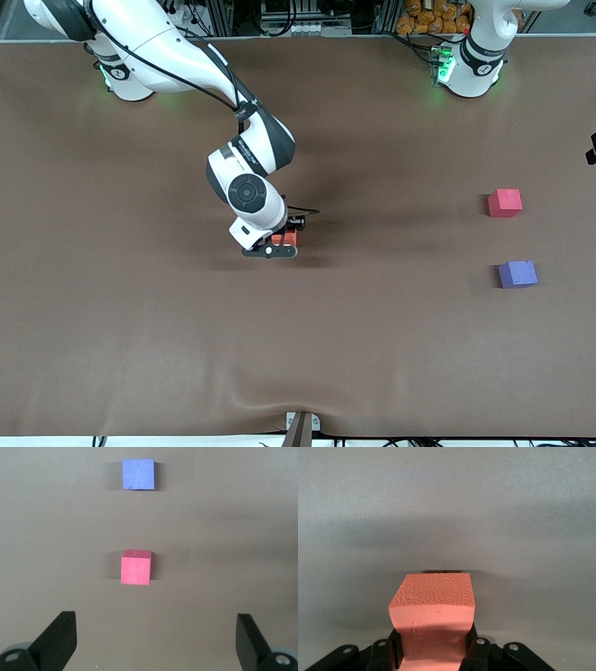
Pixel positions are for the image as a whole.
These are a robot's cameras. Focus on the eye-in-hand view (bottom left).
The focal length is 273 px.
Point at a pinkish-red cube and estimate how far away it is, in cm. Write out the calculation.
Location: (135, 567)
Opposite edges: (135, 585), (136, 549)
Size in the image = sqrt((136 - 135)**2 + (585 - 549)**2) = 36 px
Physical size ~ 7.7 cm
Depth = focal length * physical size / size in the image = 273 * 7.7 / 36 = 58.4 cm
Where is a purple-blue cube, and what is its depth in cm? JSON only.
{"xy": [138, 473], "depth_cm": 53.9}
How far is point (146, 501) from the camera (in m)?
0.61
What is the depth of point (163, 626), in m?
0.66
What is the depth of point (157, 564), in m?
0.63
